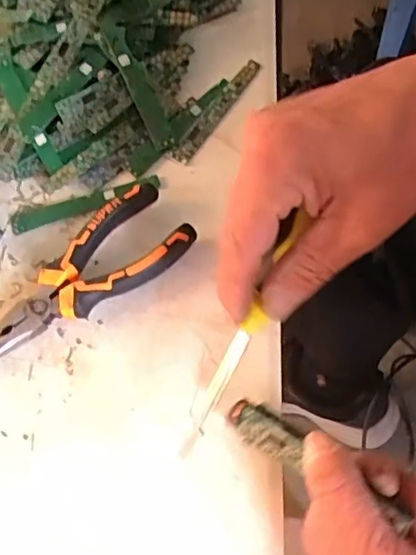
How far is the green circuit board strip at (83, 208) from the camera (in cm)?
39.1
